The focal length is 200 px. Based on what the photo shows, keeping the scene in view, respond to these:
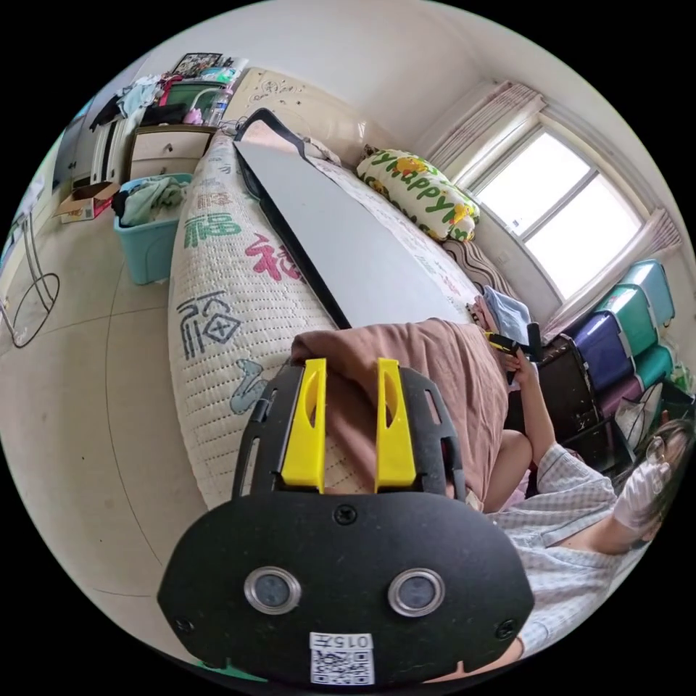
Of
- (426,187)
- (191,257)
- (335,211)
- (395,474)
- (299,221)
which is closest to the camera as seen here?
(395,474)

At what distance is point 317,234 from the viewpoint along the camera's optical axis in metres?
0.34

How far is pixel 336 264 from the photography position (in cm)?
31.3

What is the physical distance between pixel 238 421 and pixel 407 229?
1116 millimetres

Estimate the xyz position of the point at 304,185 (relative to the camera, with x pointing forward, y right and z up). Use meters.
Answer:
(0.506, -0.146, 0.538)

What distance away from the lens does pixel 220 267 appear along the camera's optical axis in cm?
20.6

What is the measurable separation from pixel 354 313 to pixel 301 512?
253 mm

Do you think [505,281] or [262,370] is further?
[505,281]

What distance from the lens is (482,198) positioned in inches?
58.55

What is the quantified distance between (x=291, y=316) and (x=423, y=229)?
1.61 meters

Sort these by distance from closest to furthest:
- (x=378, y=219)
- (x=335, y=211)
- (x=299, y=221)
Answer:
(x=299, y=221)
(x=335, y=211)
(x=378, y=219)

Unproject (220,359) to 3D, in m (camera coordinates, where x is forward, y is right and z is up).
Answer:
(0.160, -0.116, -0.004)

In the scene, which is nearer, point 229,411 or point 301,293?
point 229,411

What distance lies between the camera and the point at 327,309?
264 mm

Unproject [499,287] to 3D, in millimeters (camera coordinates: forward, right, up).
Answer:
(1253, 1137, 512)

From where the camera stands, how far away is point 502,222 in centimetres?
136.0

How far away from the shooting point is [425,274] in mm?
595

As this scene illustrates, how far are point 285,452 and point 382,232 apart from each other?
27.44 inches

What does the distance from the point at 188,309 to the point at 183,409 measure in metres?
0.11

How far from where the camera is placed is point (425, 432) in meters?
0.07

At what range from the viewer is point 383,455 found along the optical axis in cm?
6.7

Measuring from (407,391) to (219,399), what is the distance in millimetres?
146

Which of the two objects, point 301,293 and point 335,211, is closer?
point 301,293
